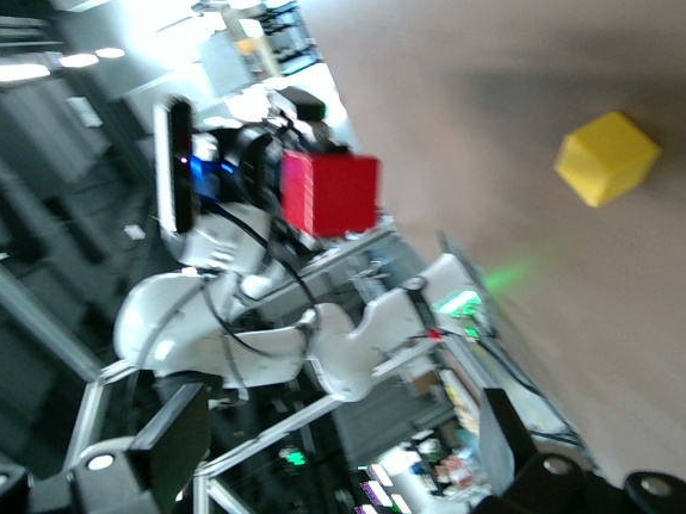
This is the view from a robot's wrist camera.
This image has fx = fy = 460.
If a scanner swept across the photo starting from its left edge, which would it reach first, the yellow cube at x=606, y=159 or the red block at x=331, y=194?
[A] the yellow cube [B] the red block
B
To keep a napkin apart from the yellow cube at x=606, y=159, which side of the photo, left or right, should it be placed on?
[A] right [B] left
B
